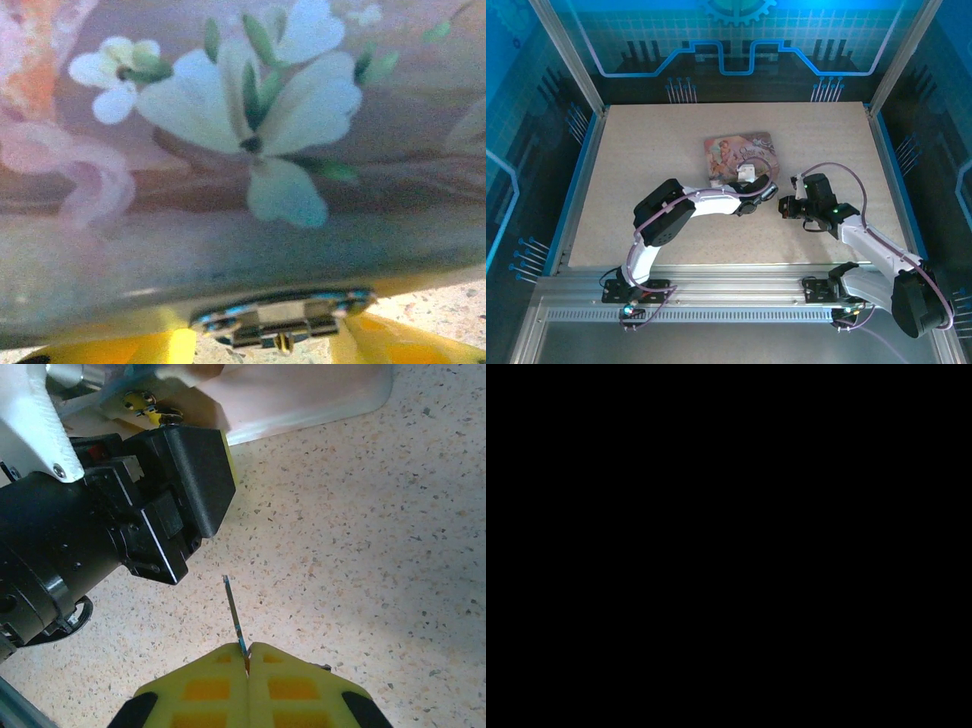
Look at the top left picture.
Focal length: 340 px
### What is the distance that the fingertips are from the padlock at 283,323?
1.3 in

